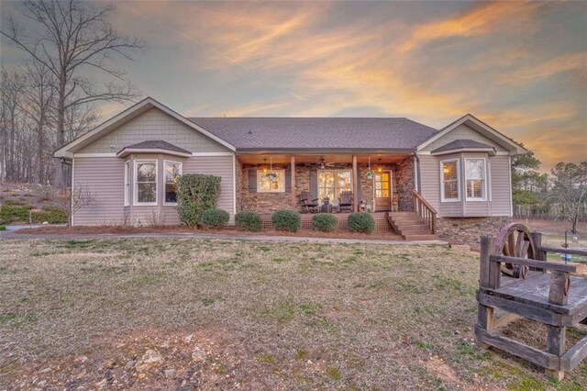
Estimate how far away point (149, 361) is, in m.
2.396
